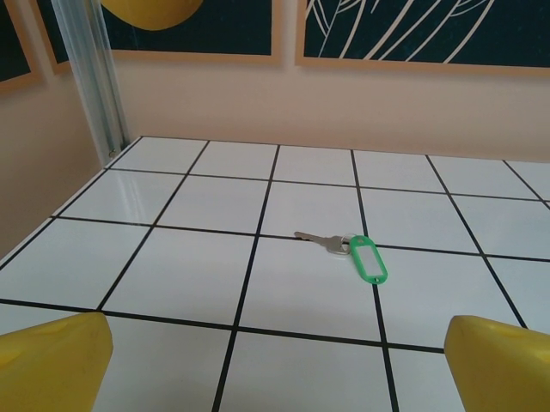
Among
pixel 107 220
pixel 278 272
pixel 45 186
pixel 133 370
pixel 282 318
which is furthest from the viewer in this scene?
pixel 45 186

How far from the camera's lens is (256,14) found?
411 millimetres

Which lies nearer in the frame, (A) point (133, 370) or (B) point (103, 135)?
(A) point (133, 370)

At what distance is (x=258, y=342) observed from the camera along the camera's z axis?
0.221m

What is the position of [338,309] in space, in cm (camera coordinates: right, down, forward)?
(4.7, 7.3, 24.4)

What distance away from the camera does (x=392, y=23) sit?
0.401 m

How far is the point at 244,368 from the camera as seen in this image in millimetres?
206

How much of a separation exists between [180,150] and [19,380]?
415 mm

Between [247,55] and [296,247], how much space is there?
276 mm

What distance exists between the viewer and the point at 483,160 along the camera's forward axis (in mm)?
445

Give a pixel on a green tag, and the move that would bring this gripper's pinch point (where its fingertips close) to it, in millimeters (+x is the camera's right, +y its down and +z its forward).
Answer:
[368,258], offset (77, 8, 187)

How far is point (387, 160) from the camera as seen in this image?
442mm

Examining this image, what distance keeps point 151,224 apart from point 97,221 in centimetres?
5.4

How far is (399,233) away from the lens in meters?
0.318

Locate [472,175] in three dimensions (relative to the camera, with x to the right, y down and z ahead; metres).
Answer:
(0.243, -0.040, 0.411)

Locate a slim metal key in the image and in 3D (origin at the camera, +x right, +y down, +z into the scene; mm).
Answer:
(325,242), at (46, 31, 302)

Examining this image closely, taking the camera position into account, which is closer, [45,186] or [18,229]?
[18,229]

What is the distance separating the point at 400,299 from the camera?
253 millimetres

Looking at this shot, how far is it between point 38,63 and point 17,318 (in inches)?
11.47
